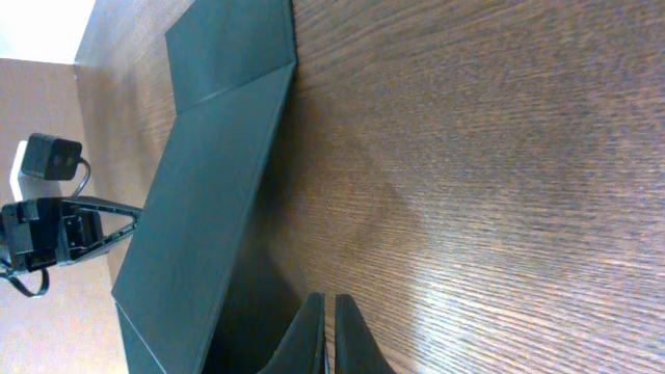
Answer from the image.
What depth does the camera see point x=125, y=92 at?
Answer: Maybe 48.1 cm.
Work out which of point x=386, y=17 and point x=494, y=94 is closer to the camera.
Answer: Closer: point x=494, y=94
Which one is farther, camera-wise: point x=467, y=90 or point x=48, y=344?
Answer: Point x=48, y=344 sits farther back.
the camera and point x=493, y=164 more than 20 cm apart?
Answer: No
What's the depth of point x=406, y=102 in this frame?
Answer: It's roughly 14.0 cm from the lens.
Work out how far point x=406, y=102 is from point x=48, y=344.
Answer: It comes to 101.0 cm.
